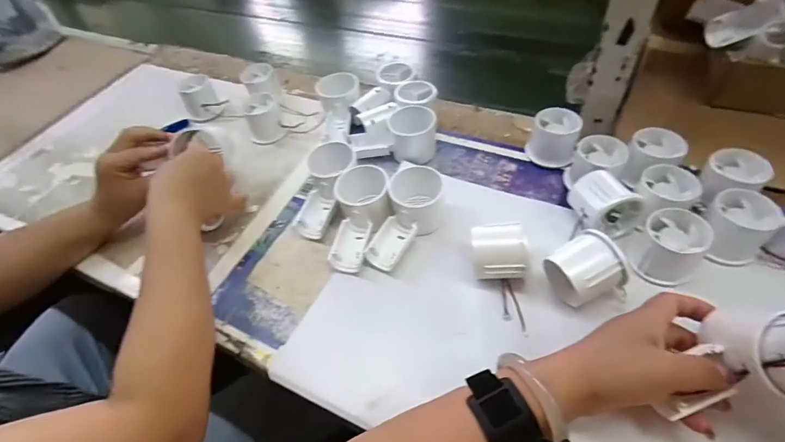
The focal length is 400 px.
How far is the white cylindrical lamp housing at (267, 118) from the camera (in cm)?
58.2
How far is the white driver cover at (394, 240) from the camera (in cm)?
42.9
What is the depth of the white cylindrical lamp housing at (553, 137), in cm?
49.1
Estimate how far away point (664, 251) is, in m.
0.359
